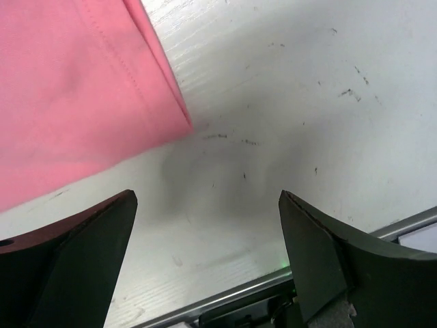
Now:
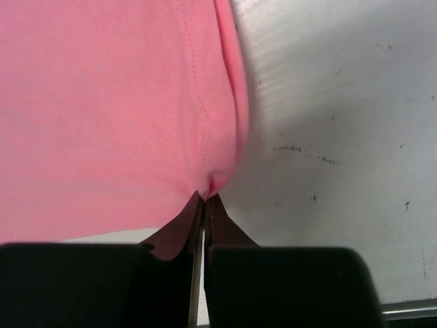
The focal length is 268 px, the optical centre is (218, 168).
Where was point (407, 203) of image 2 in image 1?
[315, 169]
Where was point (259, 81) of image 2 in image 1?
[182, 80]
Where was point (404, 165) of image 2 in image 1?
[308, 138]
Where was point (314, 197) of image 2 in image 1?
[244, 176]
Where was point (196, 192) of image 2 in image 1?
moved
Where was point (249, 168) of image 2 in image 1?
[184, 158]
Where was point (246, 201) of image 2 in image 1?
[187, 189]
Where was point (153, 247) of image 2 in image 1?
on the gripper
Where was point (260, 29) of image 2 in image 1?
[176, 34]
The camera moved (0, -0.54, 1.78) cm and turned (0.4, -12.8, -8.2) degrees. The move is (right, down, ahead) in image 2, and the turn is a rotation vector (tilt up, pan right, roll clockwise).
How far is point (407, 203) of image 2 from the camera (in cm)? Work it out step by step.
Match in image 1: (315, 169)
Lens distortion: small
Corrected for the turn = (315, 169) rotated by (-0.4, 12.8, 8.2) degrees = (388, 191)
Disparity in x = 388 - 407 = -19 px
Pixels from centre = 388 - 218 = 170 px
Depth = (focal length · move right - pixels from centre · move ahead) / disparity = (268 · 0 - 170 · 1.78) / (-19) = (0 - 302.6) / (-19) = -302.6 / (-19) = 15.9 cm
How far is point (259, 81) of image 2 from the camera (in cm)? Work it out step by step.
Match in image 1: (182, 80)
Lens distortion: small
Corrected for the turn = (182, 80) rotated by (-0.4, 12.8, 8.2) degrees = (255, 82)
Disparity in x = 255 - 259 = -4 px, too small to triangulate
Depth ≈ 13.3 cm
